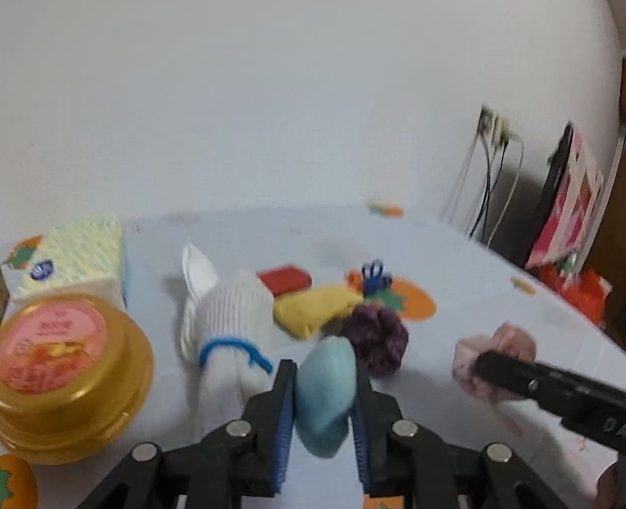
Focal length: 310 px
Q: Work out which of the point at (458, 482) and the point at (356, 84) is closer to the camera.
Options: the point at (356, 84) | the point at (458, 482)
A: the point at (458, 482)
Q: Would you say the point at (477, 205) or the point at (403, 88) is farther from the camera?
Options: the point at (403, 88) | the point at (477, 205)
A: the point at (477, 205)
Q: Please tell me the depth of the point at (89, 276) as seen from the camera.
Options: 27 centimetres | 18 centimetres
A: 18 centimetres
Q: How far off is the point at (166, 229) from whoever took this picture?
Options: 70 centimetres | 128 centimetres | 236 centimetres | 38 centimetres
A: 38 centimetres
